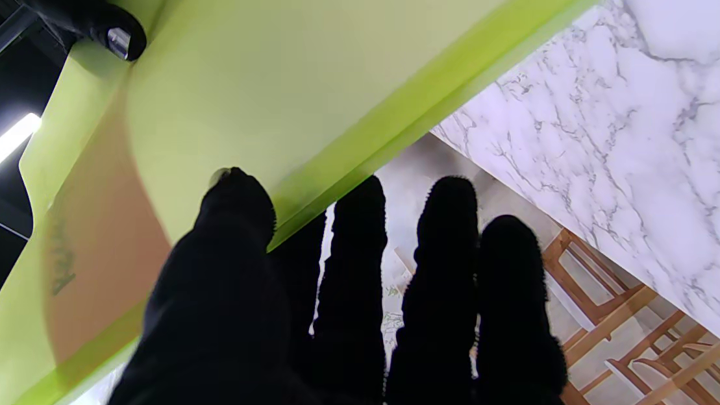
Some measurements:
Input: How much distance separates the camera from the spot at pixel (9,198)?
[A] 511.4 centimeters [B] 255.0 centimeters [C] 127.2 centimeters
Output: B
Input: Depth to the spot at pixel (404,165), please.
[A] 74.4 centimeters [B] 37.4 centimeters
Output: A
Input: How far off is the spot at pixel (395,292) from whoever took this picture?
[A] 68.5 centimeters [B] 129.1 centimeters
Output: A
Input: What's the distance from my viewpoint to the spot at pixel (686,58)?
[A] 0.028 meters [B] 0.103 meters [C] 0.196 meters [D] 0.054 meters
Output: C
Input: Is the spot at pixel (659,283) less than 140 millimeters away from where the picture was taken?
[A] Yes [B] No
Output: B
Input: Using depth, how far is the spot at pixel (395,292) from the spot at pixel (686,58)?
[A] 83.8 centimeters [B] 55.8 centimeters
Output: B
